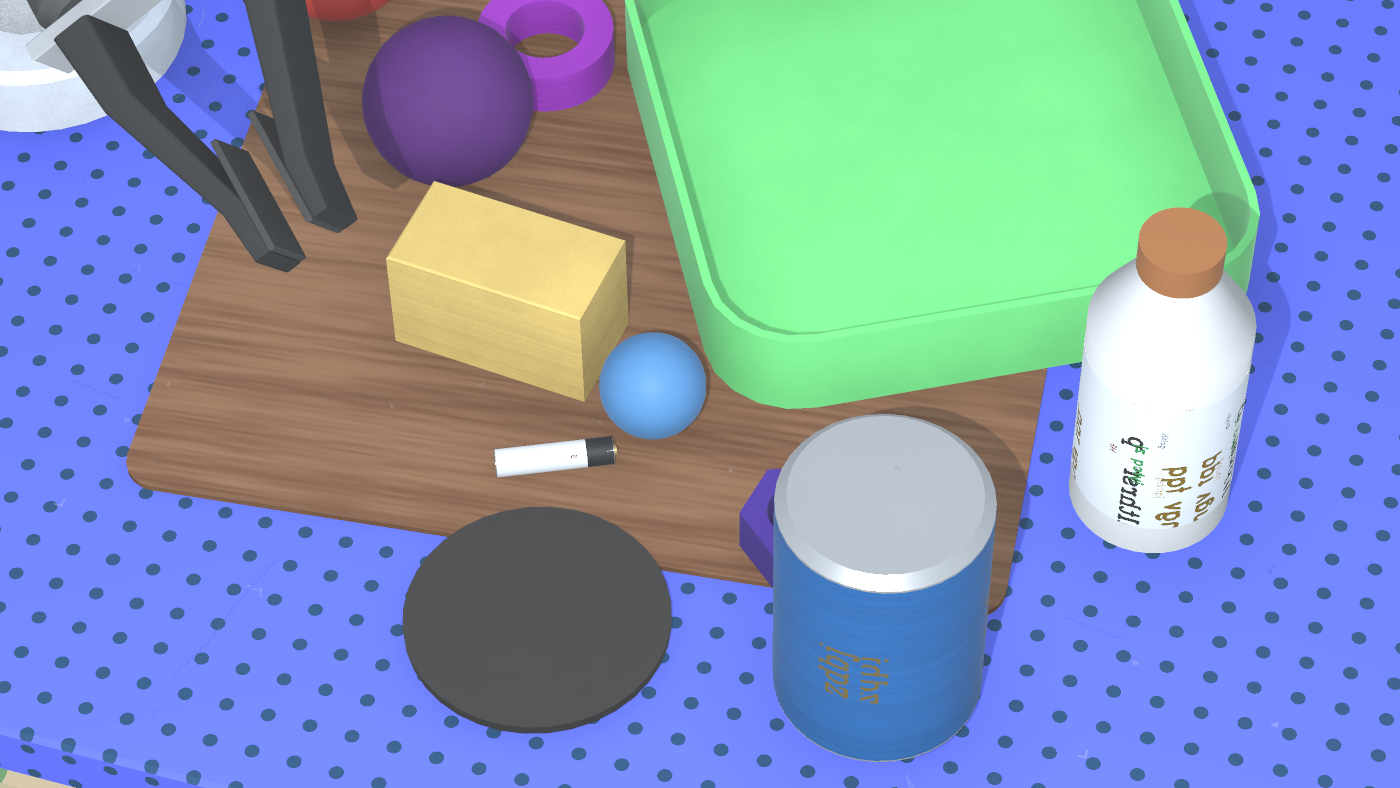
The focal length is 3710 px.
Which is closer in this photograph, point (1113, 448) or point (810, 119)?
point (1113, 448)

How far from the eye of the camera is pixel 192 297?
4.696 ft

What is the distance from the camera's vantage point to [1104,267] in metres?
1.432

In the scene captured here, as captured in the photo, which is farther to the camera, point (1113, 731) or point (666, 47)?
point (666, 47)

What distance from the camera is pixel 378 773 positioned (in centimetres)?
129.8

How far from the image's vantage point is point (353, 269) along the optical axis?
1439mm

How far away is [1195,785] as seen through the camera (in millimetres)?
1292

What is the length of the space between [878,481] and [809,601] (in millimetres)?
46

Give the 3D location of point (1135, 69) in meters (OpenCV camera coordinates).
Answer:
(0.176, -0.131, 1.497)

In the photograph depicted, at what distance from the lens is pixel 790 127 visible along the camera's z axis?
147.9 centimetres

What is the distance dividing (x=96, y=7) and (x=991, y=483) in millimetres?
348

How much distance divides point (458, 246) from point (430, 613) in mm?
142

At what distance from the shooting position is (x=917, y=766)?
1298mm

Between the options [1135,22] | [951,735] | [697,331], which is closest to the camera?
[951,735]

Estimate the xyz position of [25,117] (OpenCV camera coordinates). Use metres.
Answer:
(-0.268, -0.110, 1.478)

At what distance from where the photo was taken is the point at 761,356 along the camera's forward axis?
137.4 cm

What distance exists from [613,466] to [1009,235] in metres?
0.188
